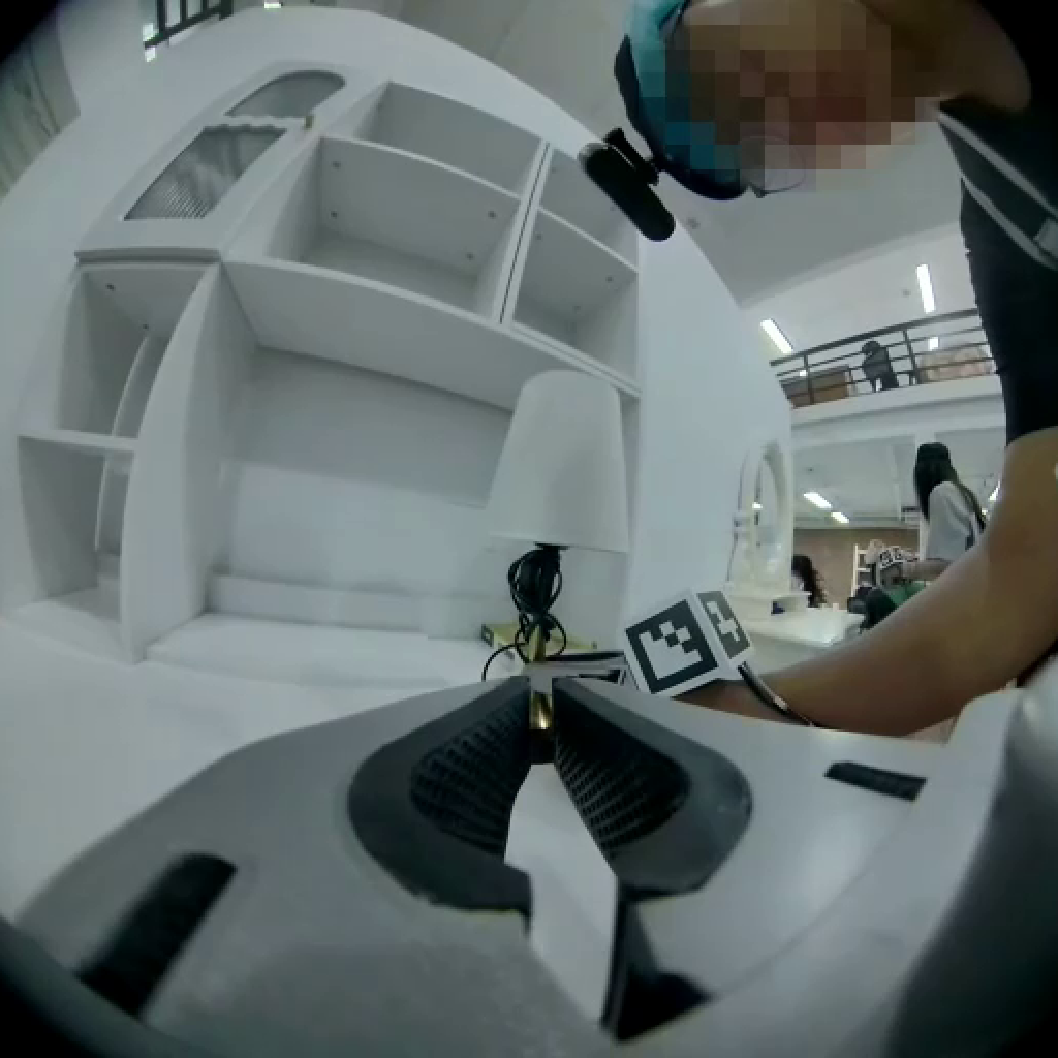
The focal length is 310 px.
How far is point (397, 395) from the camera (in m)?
0.555
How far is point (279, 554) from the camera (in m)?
0.451
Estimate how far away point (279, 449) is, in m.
0.452
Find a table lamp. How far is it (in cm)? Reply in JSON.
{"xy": [558, 482], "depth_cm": 25.9}
